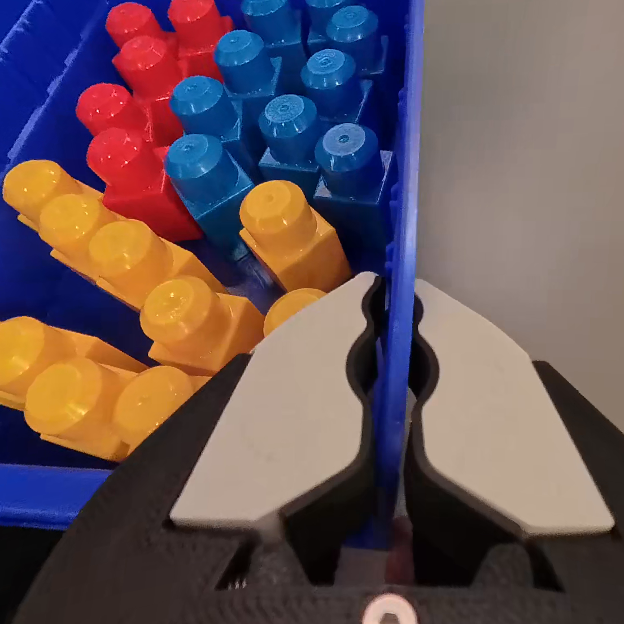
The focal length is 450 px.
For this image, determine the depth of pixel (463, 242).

22 centimeters.

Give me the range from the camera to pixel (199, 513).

7 centimeters.

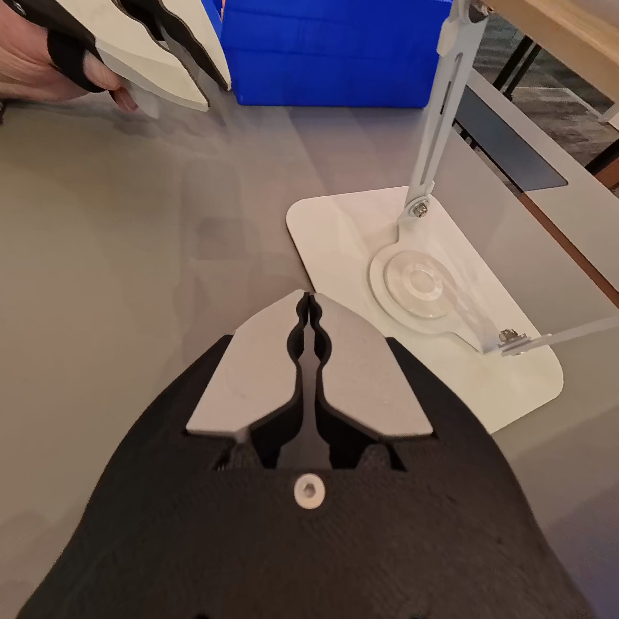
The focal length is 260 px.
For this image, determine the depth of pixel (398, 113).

35 centimeters.

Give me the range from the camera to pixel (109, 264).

18 centimeters.

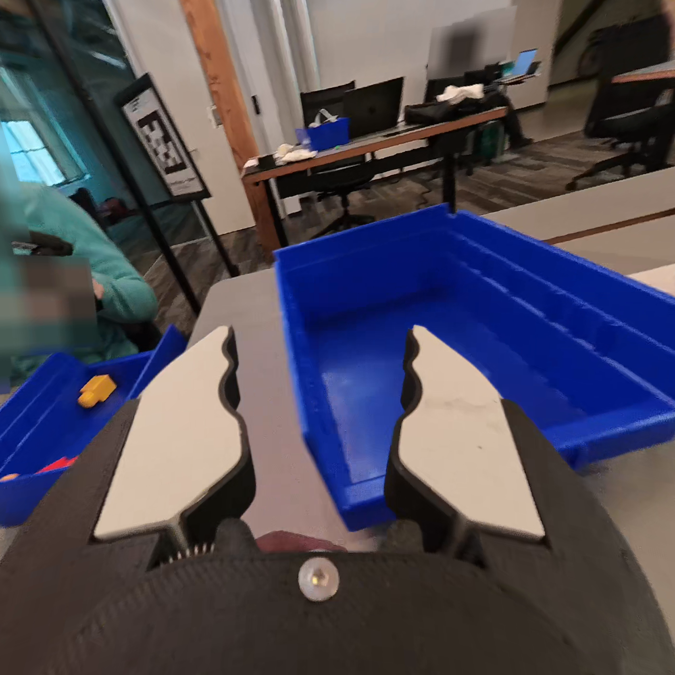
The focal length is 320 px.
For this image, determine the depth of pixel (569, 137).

442 centimeters.

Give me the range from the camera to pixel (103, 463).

7 centimeters.

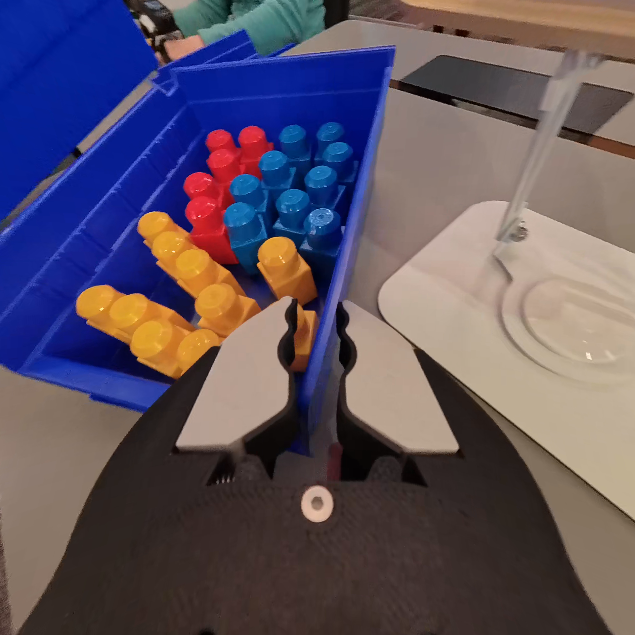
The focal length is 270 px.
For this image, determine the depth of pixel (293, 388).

8 centimeters.

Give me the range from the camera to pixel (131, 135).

21 centimeters.

